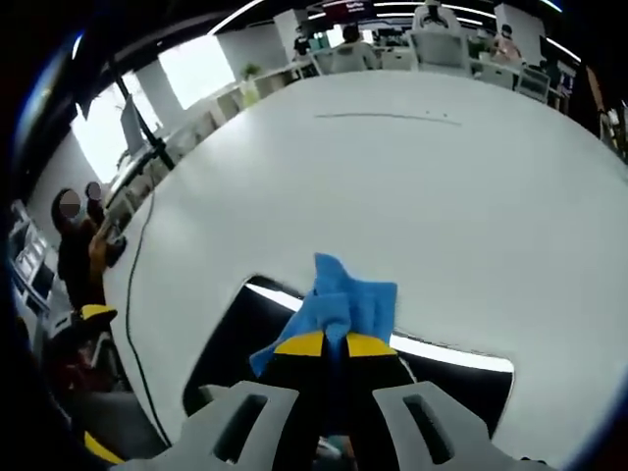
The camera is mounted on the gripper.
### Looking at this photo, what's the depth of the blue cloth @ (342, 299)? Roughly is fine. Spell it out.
Eleven centimetres

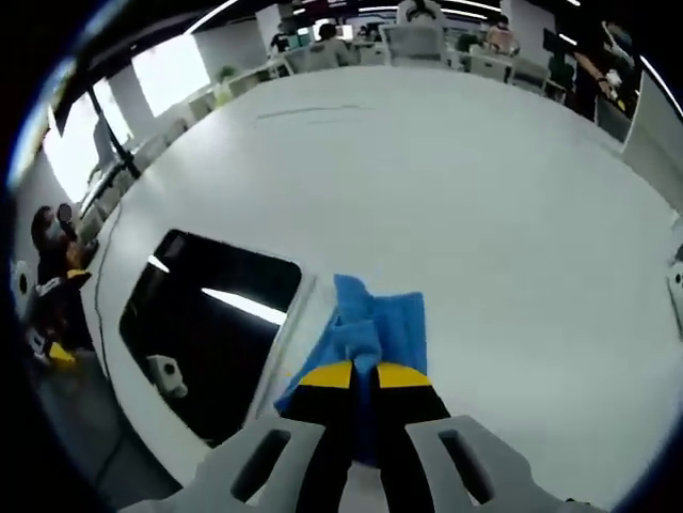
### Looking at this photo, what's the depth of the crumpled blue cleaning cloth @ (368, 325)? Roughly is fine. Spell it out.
Eleven centimetres

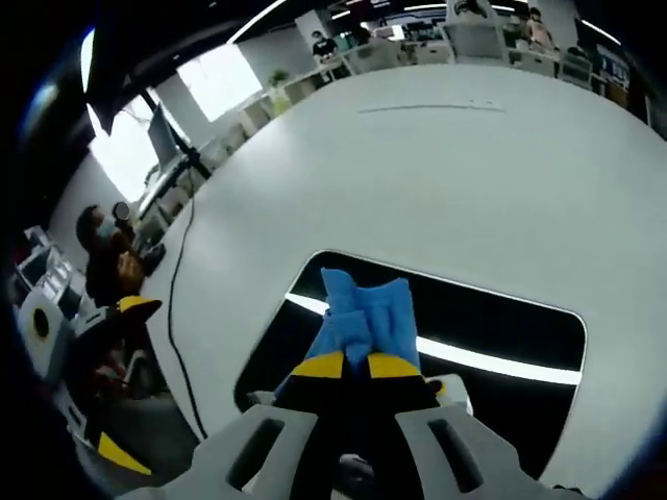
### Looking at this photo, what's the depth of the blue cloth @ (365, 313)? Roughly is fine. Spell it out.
Twelve centimetres

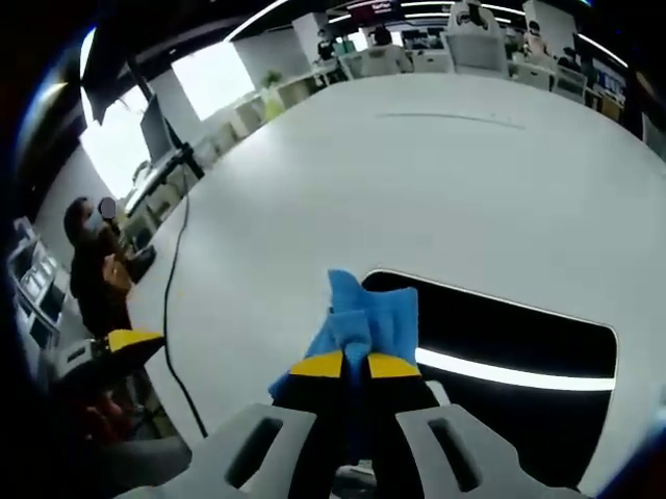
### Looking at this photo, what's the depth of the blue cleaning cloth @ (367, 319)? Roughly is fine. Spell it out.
Eleven centimetres

